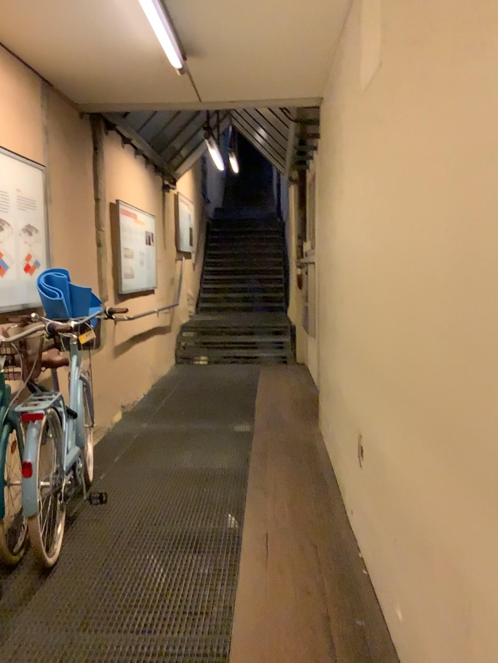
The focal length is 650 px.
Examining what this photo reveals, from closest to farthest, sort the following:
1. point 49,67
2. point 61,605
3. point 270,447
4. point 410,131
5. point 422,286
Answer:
point 422,286, point 410,131, point 61,605, point 49,67, point 270,447

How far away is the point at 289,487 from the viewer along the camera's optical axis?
3870mm

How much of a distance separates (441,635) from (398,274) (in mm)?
1111

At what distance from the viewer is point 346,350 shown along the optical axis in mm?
3452

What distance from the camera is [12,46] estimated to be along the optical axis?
356 cm

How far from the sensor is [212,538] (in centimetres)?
319

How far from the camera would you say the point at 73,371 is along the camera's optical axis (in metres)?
3.50

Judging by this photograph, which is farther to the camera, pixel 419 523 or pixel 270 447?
pixel 270 447

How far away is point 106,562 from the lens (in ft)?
9.73

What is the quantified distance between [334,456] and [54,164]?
2.68 m

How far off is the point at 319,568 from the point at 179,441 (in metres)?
2.03

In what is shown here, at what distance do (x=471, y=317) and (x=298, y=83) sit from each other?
3.36 meters

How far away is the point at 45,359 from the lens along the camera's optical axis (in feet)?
10.0

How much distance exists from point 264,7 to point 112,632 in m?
2.83

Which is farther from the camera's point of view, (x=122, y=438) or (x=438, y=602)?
(x=122, y=438)

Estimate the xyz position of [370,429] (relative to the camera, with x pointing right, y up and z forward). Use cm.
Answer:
(51, -41, 273)

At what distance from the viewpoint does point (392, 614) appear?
88.6 inches

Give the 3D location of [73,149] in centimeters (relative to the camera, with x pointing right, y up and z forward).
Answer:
(-131, 135, 478)

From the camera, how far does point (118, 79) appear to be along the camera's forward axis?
415cm

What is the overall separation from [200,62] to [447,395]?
2931 mm

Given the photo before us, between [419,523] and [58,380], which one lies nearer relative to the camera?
[419,523]

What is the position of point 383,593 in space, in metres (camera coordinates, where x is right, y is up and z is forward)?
(0.49, -0.96, 2.37)

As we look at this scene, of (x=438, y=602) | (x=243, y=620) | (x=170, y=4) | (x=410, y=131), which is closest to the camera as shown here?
(x=438, y=602)
